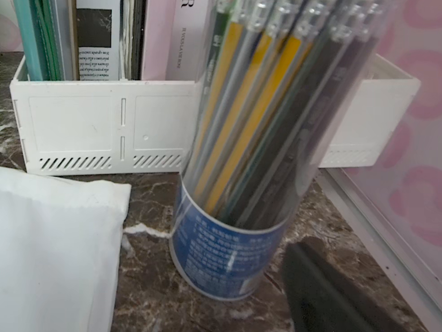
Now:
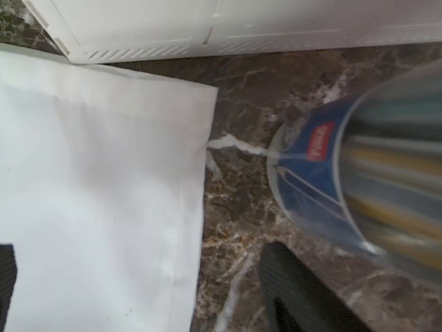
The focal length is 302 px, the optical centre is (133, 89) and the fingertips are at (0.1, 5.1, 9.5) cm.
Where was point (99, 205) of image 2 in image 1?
[32, 277]
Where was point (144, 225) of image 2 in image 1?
[66, 292]
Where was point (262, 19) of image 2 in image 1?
[152, 133]
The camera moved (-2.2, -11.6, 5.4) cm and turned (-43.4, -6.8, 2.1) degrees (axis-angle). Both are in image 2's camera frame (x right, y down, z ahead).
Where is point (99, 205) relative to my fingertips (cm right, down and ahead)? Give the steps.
Same point in image 1: (32, 277)
Lens distortion: small
With the camera's turn undone = (32, 277) rotated by (43.4, 6.8, -2.1) degrees = (84, 28)
Parallax in y = 28 - 205 = -177 px
Pixels from centre = 28 - 89 = -61 px
Depth = (focal length * move down - pixels from centre * move ahead) / parallax = (302 * (-11.6) - (-61) * 5.4) / (-177) = (-3503.2 - (-329.4)) / (-177) = -3173.8 / (-177) = 17.9 cm
Right of the camera: about -2.0 cm
Down from the camera: about 6.4 cm
Offset = (right, down, depth) - fingertips = (-2.0, 6.4, 17.9) - (0.1, 5.1, 9.5) = (-2.1, 1.3, 8.4) cm
Would the fingertips close on that exact spot? no
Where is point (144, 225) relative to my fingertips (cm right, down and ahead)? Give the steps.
Same point in image 1: (66, 292)
Lens distortion: small
With the camera's turn undone = (66, 292) rotated by (43.4, 6.8, -2.1) degrees = (114, 39)
Parallax in y = 39 - 225 = -186 px
Pixels from centre = 39 - 89 = -50 px
Depth = (focal length * move down - pixels from centre * move ahead) / parallax = (302 * (-11.6) - (-50) * 5.4) / (-186) = (-3503.2 - (-270)) / (-186) = -3233.2 / (-186) = 17.4 cm
Right of the camera: about 0.6 cm
Down from the camera: about 7.3 cm
Offset = (right, down, depth) - fingertips = (0.6, 7.3, 17.4) - (0.1, 5.1, 9.5) = (0.5, 2.2, 7.9) cm
Would the fingertips close on that exact spot? no
